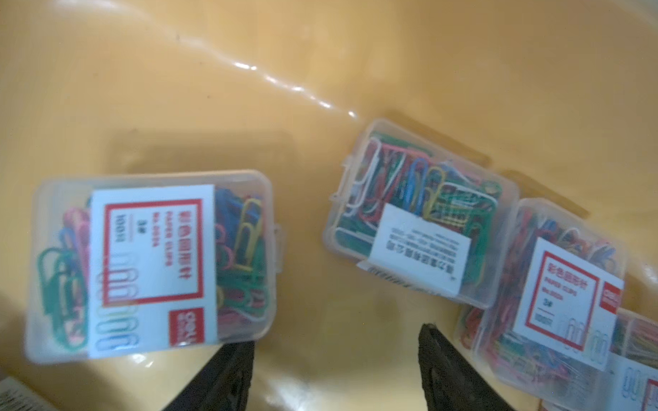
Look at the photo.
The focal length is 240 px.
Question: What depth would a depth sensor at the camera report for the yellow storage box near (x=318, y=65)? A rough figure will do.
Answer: about 96 mm

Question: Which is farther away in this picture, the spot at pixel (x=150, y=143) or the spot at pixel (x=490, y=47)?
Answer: the spot at pixel (x=150, y=143)

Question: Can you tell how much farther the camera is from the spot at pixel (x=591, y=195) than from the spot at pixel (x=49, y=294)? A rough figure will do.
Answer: about 38 mm

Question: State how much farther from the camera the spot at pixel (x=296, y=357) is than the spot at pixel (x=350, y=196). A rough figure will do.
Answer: about 20 mm

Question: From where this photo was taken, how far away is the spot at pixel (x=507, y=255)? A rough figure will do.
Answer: about 95 mm

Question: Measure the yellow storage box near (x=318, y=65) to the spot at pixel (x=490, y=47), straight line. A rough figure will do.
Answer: about 59 mm

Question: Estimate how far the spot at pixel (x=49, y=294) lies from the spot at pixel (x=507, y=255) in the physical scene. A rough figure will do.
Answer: about 149 mm

